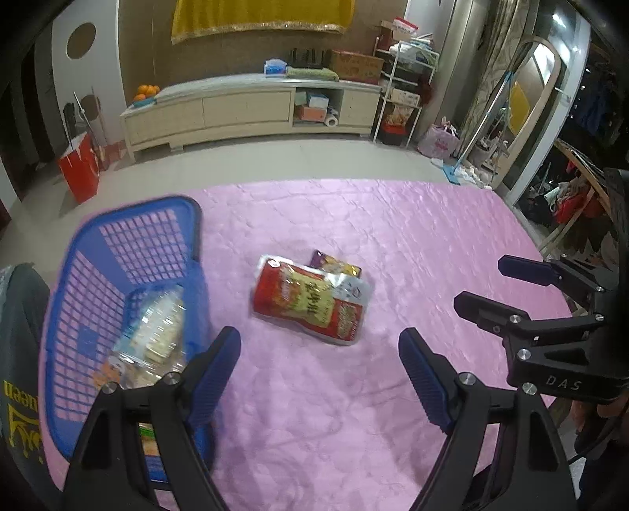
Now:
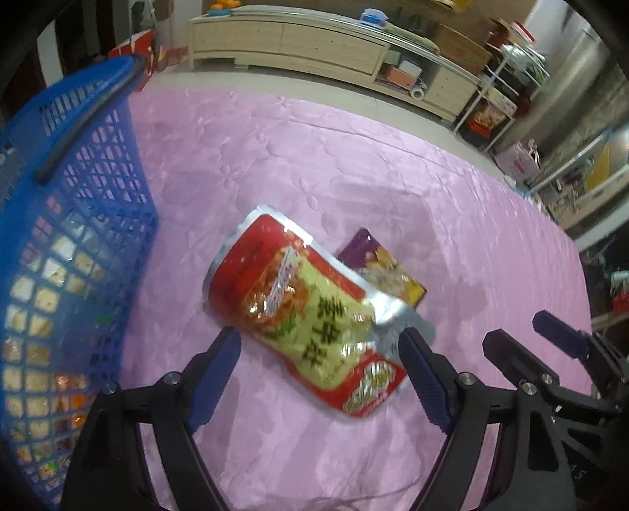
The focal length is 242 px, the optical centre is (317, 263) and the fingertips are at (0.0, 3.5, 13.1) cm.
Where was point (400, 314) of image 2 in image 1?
[345, 280]
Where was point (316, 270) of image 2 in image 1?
[299, 273]
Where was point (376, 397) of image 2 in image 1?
[352, 325]
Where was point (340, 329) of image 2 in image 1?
[319, 294]
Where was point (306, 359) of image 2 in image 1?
[309, 312]
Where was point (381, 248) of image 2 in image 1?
[328, 256]
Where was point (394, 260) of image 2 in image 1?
[336, 259]
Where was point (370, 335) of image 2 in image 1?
[333, 292]
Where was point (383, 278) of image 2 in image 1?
[332, 268]
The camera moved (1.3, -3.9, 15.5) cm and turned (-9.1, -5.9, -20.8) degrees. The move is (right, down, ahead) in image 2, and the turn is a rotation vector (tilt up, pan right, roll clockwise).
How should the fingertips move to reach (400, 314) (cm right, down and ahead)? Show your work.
Same point in image 1: (345, 280)
Lens distortion: small
With the camera's turn undone = (345, 280) rotated by (9.1, 5.9, 20.8) degrees = (369, 256)
Parallax in y = 256 - 314 = -58 px
Pixels from centre = 256 - 263 = -7 px
Depth = (focal length × move down - pixels from centre × move ahead) / parallax = (242 × (-3.9) - (-7) × 15.5) / (-58) = (-943.8 - (-108.5)) / (-58) = -835.3 / (-58) = 14.4 cm
Right of the camera ≈ 5.2 cm
Down from the camera ≈ 3.2 cm
Offset = (right, down, depth) - fingertips = (5.2, 3.2, 14.4) - (0.0, 3.5, 13.1) = (5.2, -0.3, 1.3) cm
Between the fingers? no
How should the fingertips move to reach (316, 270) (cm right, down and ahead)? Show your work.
Same point in image 1: (299, 273)
Lens distortion: small
With the camera's turn undone = (299, 273) rotated by (9.1, 5.9, 20.8) degrees = (328, 233)
Parallax in y = 233 - 270 = -37 px
Pixels from centre = 233 - 263 = -30 px
Depth = (focal length × move down - pixels from centre × move ahead) / parallax = (242 × (-3.9) - (-30) × 15.5) / (-37) = (-943.8 - (-465)) / (-37) = -478.8 / (-37) = 12.9 cm
Right of the camera = (x - centre x) × depth / focal length = (316 - 317) × 12.9 / 242 = -0.1 cm
Down from the camera = (y - centre y) × depth / focal length = (270 - 263) × 12.9 / 242 = 0.4 cm
Offset = (right, down, depth) - fingertips = (-0.1, 0.4, 12.9) - (0.0, 3.5, 13.1) = (-0.1, -3.1, -0.2) cm
Between the fingers? no
